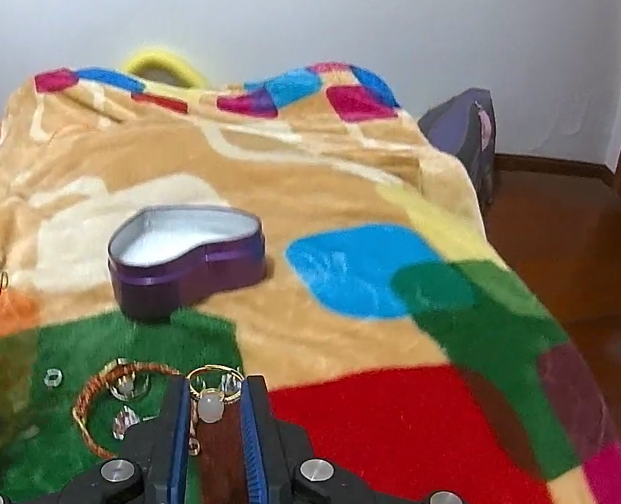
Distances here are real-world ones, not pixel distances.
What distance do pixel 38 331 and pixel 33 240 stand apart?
0.122 metres

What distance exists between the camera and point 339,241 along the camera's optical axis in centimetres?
30.5

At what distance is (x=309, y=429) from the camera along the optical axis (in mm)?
174

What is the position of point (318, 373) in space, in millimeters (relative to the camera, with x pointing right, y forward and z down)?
(5, 197, 57)

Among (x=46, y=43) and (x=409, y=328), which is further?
(x=46, y=43)

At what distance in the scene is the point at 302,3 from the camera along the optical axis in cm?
127.6

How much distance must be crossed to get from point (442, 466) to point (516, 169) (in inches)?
74.57

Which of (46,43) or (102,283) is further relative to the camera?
(46,43)

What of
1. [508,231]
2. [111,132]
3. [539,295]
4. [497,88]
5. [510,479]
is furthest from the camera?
[497,88]

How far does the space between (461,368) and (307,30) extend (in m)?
1.405

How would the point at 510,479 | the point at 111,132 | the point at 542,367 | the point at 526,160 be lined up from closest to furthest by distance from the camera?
the point at 510,479 < the point at 542,367 < the point at 111,132 < the point at 526,160

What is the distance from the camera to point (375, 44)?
4.549ft

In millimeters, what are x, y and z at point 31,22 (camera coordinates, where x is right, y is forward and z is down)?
(-961, 1149, -902)

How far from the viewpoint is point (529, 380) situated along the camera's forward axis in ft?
0.677

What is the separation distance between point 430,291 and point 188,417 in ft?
0.649

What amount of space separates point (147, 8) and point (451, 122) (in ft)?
3.629

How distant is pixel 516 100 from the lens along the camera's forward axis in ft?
5.049

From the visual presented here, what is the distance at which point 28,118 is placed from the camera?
608 mm

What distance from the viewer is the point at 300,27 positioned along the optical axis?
133.0cm

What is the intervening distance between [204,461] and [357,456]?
2.58 inches

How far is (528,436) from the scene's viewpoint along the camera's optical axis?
174 millimetres

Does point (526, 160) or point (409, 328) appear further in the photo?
point (526, 160)

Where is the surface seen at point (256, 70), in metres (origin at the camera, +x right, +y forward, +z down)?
(-0.164, 1.411, -0.654)
